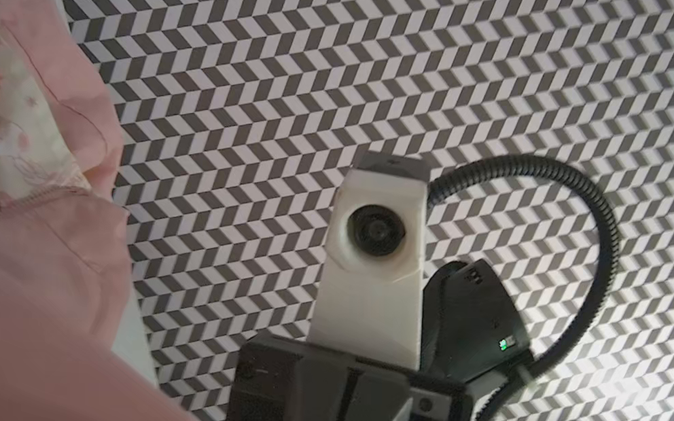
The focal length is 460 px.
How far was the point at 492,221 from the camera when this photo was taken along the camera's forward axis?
0.660m

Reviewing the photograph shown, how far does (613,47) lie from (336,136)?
1.288 feet

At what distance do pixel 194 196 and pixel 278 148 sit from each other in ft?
0.436

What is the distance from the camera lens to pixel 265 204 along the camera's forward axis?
64.0 centimetres

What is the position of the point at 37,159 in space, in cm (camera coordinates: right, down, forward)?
(-22.2, -3.3, 33.9)

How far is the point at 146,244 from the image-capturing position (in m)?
0.626

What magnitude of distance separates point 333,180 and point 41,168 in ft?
1.215

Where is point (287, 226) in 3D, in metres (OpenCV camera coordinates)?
(-0.067, 0.026, 0.643)

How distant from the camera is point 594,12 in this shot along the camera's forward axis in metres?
0.647

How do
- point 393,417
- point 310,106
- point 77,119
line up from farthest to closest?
point 310,106
point 77,119
point 393,417

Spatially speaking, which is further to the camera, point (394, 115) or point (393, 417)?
point (394, 115)

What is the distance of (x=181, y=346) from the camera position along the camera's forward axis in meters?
0.651

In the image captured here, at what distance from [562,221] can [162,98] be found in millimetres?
579

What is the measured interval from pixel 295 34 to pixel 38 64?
32.9 cm

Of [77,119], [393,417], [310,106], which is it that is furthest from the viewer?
[310,106]

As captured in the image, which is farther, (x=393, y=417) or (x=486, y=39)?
(x=486, y=39)

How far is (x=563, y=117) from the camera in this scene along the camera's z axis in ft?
2.148

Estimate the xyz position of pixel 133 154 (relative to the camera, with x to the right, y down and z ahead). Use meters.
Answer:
(-0.271, -0.066, 0.617)

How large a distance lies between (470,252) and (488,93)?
0.677 ft

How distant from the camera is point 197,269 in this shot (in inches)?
25.17

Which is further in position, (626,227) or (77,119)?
(626,227)

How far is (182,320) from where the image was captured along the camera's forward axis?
0.647 m

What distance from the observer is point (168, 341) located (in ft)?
2.124
